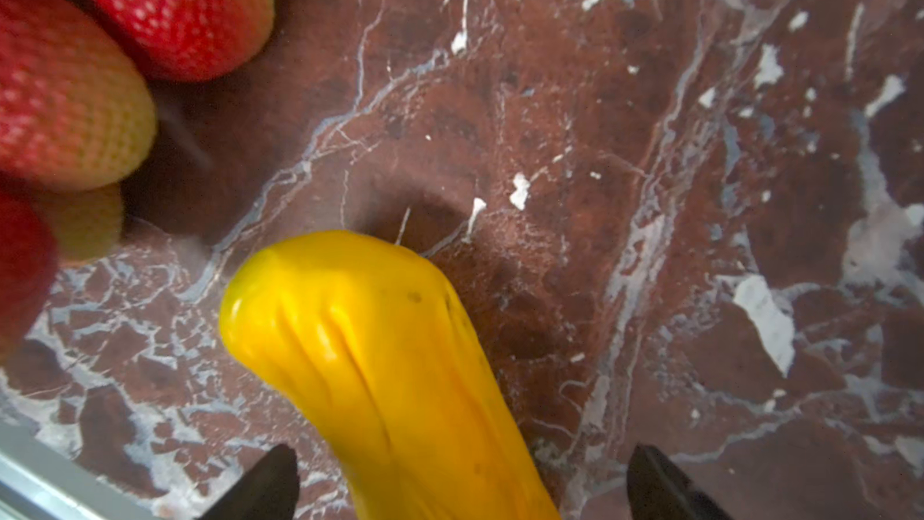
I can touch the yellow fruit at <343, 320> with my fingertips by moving 2.2cm left, 3.9cm up and 0.2cm forward.
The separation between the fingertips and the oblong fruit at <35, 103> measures 10.7cm.
